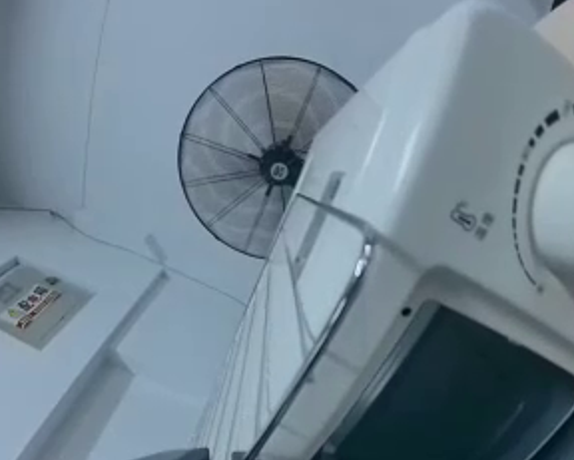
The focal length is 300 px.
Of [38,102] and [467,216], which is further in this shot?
[38,102]

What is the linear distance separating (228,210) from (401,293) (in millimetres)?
1178

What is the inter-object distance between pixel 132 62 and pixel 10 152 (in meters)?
1.067

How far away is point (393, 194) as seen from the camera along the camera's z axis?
75 millimetres

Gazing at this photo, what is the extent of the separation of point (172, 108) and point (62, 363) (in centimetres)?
133.6

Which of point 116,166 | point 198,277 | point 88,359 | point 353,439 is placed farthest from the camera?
point 198,277

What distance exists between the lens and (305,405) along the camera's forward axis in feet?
0.302

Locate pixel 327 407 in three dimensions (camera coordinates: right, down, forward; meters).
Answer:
(0.016, 0.059, 0.092)

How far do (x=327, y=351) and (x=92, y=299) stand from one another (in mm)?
1515

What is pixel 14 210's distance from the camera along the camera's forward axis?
1.634m

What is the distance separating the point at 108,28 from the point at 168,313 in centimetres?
157.8

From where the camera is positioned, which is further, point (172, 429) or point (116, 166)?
point (116, 166)

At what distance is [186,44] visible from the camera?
4.534ft

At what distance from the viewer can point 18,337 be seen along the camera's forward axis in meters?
0.884

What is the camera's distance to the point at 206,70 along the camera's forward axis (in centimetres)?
142.9

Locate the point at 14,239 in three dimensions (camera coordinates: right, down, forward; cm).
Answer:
(-162.0, -2.3, 137.0)

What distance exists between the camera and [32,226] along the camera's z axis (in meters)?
1.554

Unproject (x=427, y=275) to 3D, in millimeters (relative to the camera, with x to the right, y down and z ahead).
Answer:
(37, 11, 78)

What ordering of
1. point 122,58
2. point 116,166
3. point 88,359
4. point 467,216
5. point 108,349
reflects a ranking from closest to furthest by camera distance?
point 467,216 → point 88,359 → point 108,349 → point 122,58 → point 116,166

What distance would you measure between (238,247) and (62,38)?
1.562 metres

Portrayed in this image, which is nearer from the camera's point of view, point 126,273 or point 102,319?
point 102,319

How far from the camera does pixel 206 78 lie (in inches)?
56.83

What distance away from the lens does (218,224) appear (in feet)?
4.013
